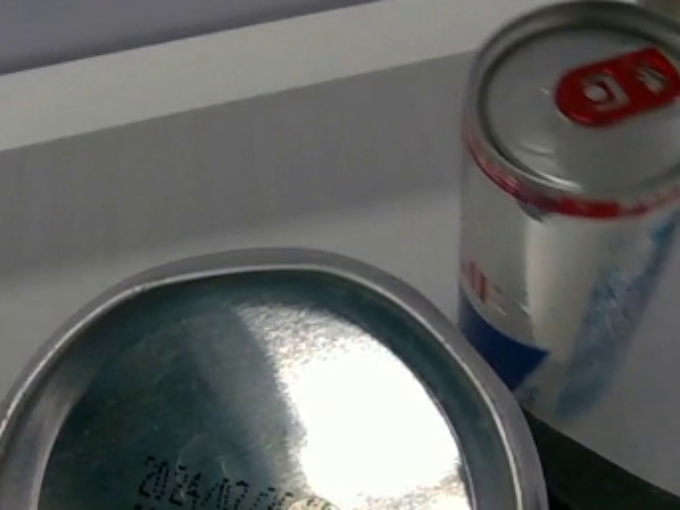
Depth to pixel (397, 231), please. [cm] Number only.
30.1
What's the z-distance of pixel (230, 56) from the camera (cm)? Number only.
44.7
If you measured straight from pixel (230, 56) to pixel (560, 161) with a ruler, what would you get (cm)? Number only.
32.7
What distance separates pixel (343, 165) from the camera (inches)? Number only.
12.6
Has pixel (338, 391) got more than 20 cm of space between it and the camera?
No
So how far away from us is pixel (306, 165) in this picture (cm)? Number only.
32.3
